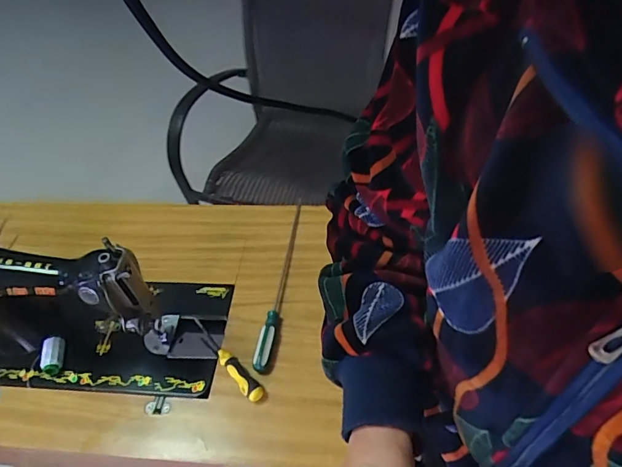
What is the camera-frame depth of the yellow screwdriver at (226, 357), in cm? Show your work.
Edge pixels: (193, 319), (263, 397)
Physical size parallel to the image plane ≈ 14.5 cm
Size in the image = √((263 - 193)² + (397 - 319)²) = 105 px
Focal length ≈ 450 px
Depth = focal length · physical size / size in the image = 450 · 14.5 / 105 = 62.1 cm
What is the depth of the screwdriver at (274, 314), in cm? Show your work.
Edge pixels: (300, 204), (253, 369)
Physical size parallel to the image plane ≈ 26.6 cm
Size in the image = √((300 - 253)² + (369 - 204)²) = 172 px
Depth = focal length · physical size / size in the image = 450 · 26.6 / 172 = 69.6 cm
